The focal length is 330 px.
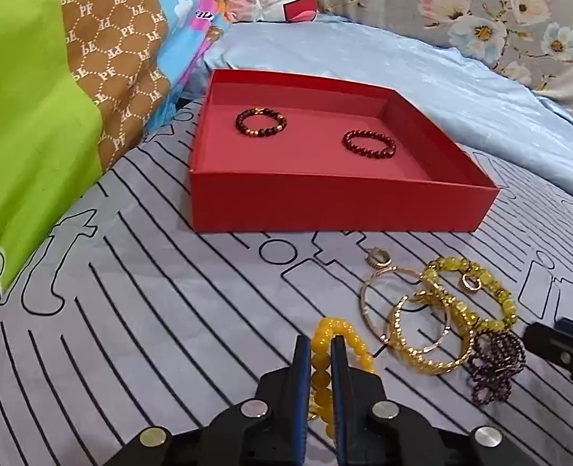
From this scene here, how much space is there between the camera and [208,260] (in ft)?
0.67

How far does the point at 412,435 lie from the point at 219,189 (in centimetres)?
17.2

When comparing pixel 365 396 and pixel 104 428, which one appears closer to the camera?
pixel 365 396

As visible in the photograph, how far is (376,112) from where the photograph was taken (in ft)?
1.39

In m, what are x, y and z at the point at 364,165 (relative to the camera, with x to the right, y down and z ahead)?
(0.077, -0.069, 0.323)

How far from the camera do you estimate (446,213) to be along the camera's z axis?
242mm

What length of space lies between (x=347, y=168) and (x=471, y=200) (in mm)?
124

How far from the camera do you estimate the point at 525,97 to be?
83.7 cm

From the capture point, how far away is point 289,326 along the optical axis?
17.8 cm

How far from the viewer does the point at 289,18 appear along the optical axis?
2.714ft

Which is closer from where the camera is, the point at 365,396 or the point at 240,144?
the point at 365,396

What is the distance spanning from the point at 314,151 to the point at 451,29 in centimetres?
104.5

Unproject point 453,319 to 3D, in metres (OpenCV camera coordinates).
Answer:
(0.110, 0.056, 0.194)

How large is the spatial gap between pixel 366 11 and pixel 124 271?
3.866 feet

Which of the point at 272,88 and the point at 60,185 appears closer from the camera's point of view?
the point at 60,185

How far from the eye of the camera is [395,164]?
33.7cm

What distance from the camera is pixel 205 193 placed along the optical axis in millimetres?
200

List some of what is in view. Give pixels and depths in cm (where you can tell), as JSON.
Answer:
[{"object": "light blue cover", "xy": [401, 64], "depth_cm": 63.2}, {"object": "red tray", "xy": [337, 207], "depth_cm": 22.3}, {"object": "dark purple bead strand", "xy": [496, 367]}, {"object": "yellow-green bead bracelet", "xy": [496, 294]}, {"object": "yellow bead bracelet", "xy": [320, 377]}]
